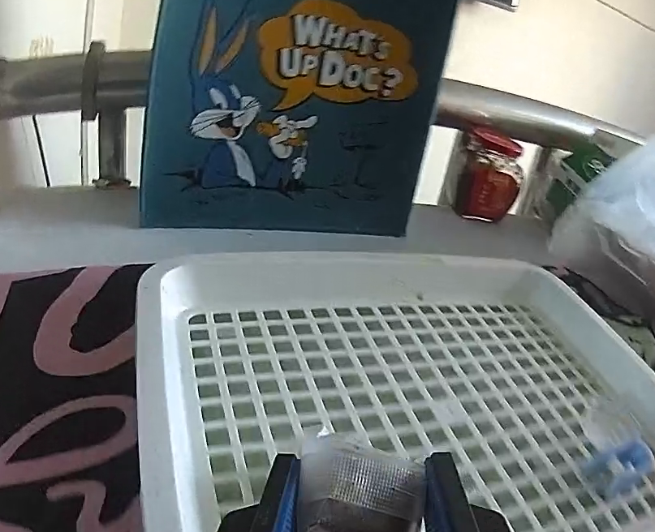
Please tell me the depth of the white tray at pixel <161, 414> as seen from the camera. Use cm. Answer in JSON.
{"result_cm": 19.4}

How much more remote from the camera is point <564, 99> than point <385, 311> in cm? Answer in JSON.
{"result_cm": 145.7}

What's the distance from my viewpoint to point <307, 486> in cm? Answer in JSON.
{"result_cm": 10.6}

